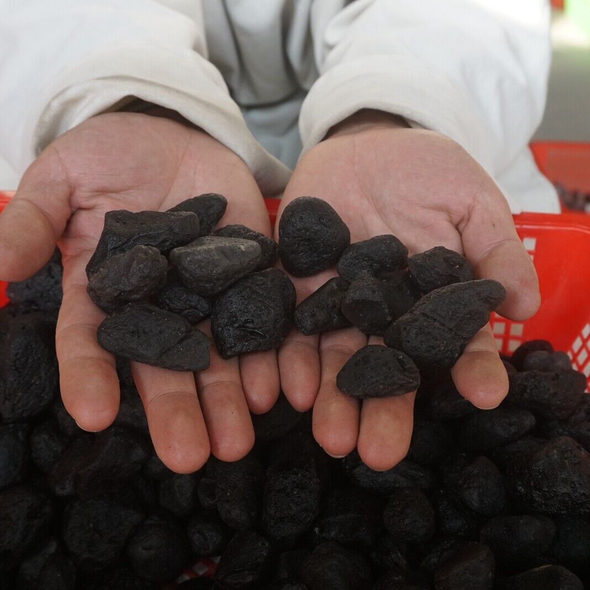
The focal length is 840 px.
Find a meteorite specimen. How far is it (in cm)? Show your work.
Position in the image: (444, 321)
Edge pixels: (401, 349), (501, 286)
Size in the image = √((501 − 401)² + (349 − 286)²) = 118 px
True size ≈ 5.5 cm
Depth = focal length × true size ÷ size in the image = 840 × 5.5 ÷ 118 = 39.2 cm
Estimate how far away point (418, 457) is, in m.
0.428
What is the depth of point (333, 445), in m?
0.364
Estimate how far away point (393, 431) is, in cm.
36.3
